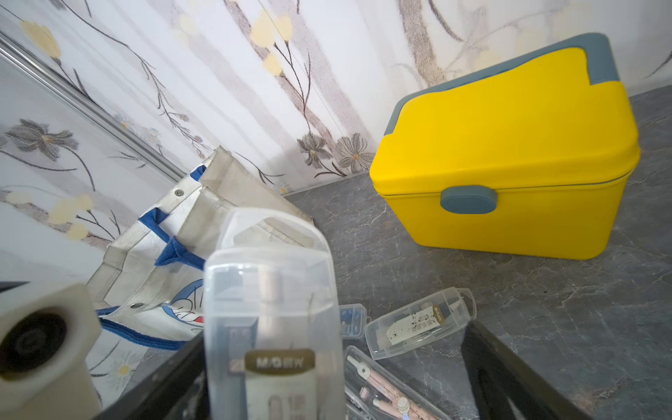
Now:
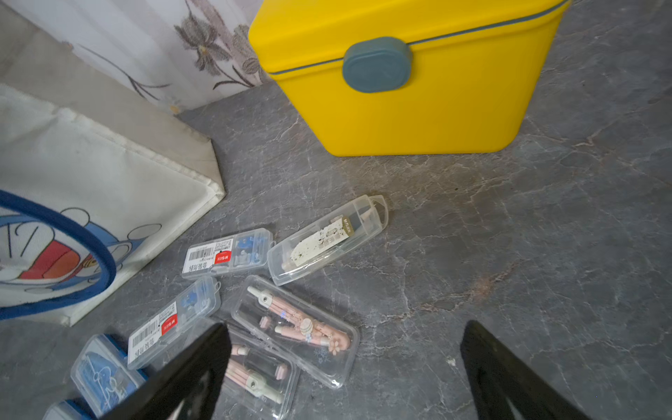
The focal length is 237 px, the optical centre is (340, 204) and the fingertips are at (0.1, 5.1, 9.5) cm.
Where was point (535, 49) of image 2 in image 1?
[611, 198]
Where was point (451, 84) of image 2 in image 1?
[533, 213]
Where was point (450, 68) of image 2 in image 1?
[532, 204]
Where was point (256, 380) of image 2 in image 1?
out of view
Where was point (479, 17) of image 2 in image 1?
[556, 180]
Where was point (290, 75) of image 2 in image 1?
[395, 197]
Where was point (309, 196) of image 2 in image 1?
[398, 279]
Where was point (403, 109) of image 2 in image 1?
[489, 224]
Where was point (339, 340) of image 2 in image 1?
out of view
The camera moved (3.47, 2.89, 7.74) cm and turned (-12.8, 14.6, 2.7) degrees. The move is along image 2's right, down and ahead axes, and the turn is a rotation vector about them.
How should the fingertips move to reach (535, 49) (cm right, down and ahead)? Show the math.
Same point in image 1: (611, 198)
Lens distortion: small, but non-square pixels can throw off triangulation
Depth by eye ≈ 14.1 cm
Right of the camera ≈ 11.7 cm
Down from the camera ≈ -8.6 cm
Offset = (right, down, depth) − fingertips = (11.7, -8.6, 14.1) − (0.1, 5.1, 9.5) = (11.6, -13.7, 4.6) cm
Between the fingers? no
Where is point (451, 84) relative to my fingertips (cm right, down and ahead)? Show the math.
Same point in image 1: (533, 213)
Lens distortion: small, but non-square pixels can throw off triangulation
Depth by eye ≈ 16.9 cm
Right of the camera ≈ 7.9 cm
Down from the camera ≈ -7.9 cm
Offset = (right, down, depth) − fingertips = (7.9, -7.9, 16.9) − (0.1, 5.1, 9.5) = (7.8, -13.0, 7.4) cm
Between the fingers? no
